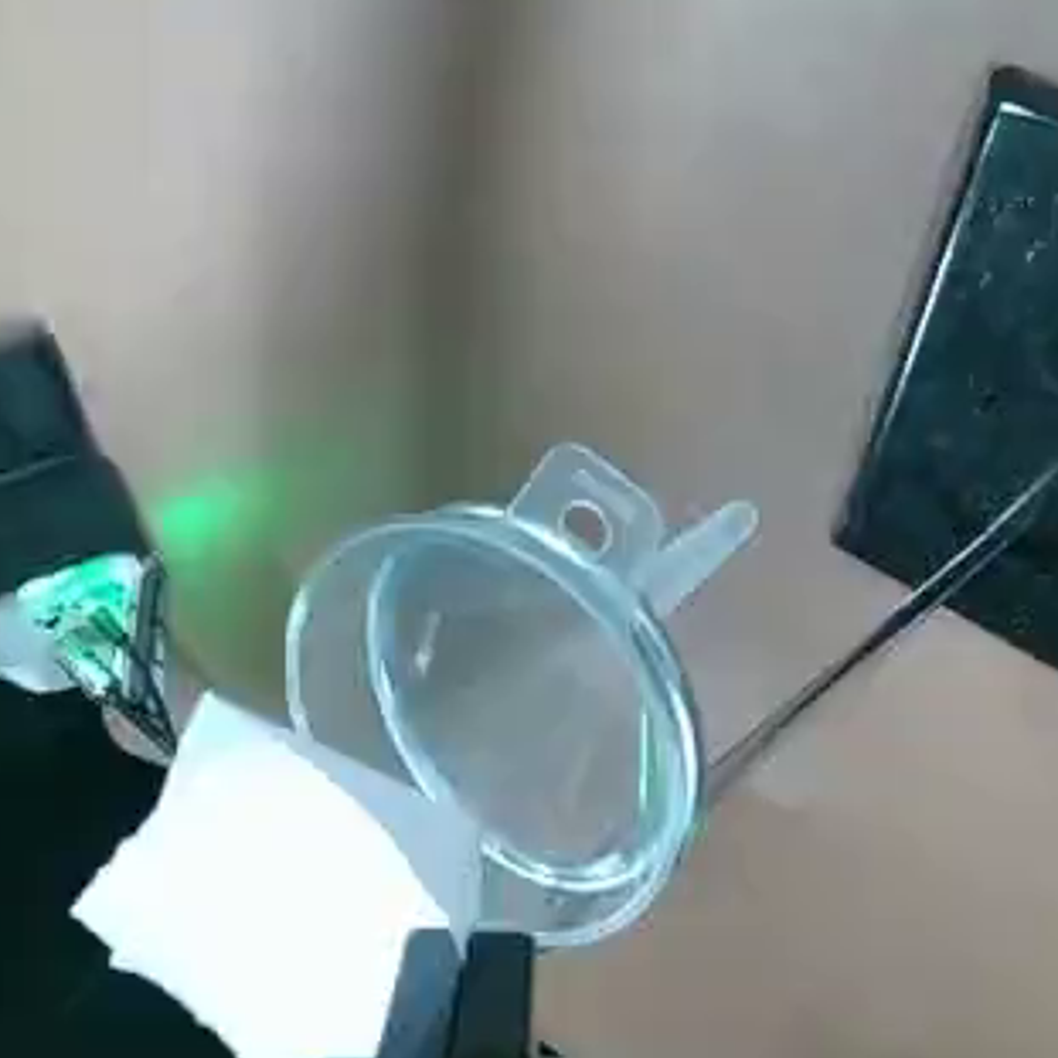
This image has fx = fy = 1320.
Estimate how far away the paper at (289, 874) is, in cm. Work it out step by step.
Actual size ≈ 3.8 cm
Opposite edges: (196, 1016), (360, 769)
Size in pixels = sqrt((360 - 196)^2 + (1016 - 769)^2) = 296 px
Distance = focal length * actual size / size in pixels = 1320 * 3.8 / 296 = 16.9 cm
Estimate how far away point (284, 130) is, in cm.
71.4
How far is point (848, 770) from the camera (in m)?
0.626
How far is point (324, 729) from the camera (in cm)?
30.2
